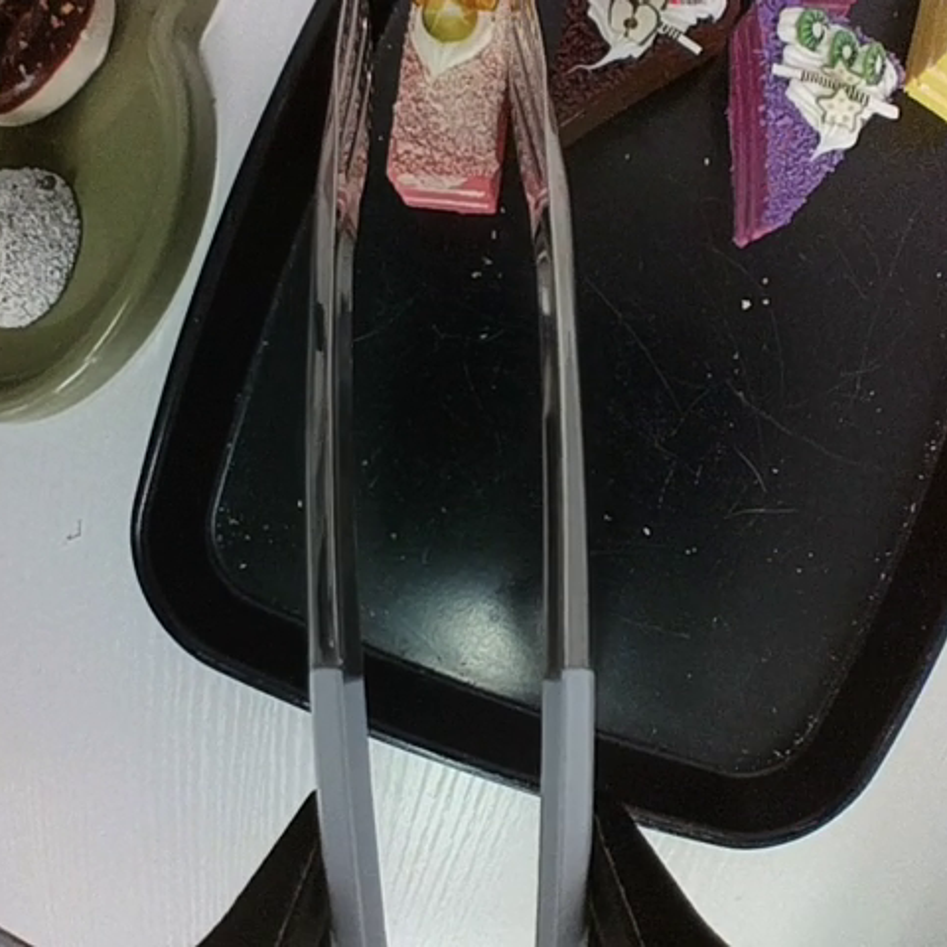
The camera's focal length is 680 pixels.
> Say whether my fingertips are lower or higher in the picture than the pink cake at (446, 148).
lower
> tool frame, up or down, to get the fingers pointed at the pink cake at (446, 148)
up
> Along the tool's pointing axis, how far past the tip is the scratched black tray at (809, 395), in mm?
about 114 mm
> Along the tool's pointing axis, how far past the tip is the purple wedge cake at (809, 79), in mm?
about 109 mm
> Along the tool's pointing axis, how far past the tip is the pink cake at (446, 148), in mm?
about 114 mm
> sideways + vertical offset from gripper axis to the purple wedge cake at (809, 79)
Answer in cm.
9.1 cm to the right; 11.8 cm up
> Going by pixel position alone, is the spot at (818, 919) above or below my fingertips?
below
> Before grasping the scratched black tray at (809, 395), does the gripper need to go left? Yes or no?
no
